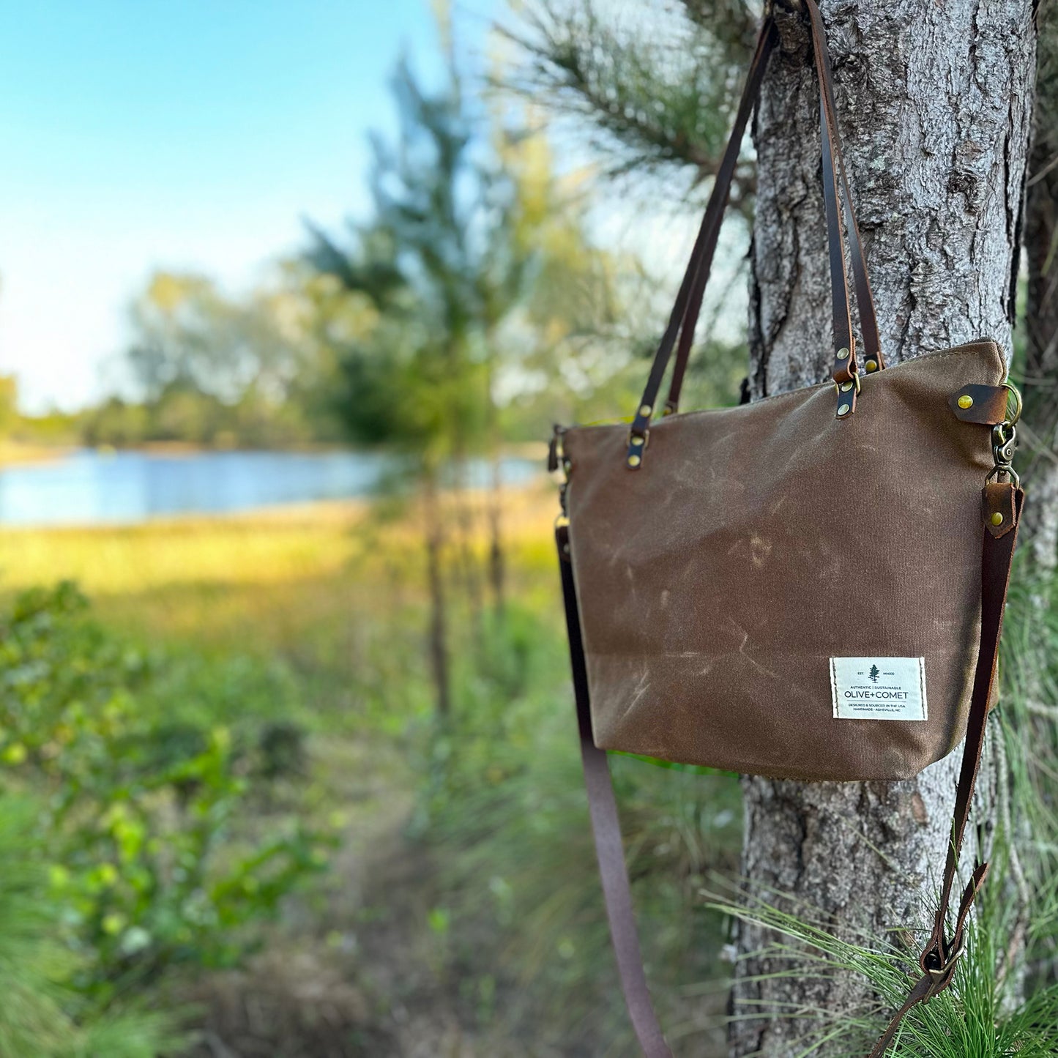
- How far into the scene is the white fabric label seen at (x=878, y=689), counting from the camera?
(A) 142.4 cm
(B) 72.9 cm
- B
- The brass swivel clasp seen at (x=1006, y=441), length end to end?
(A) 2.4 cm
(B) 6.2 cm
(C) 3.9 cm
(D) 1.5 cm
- B
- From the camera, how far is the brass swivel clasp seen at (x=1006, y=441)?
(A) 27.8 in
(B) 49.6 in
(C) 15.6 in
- A
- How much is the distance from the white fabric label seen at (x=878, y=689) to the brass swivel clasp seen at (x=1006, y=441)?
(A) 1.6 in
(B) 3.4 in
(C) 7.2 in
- C
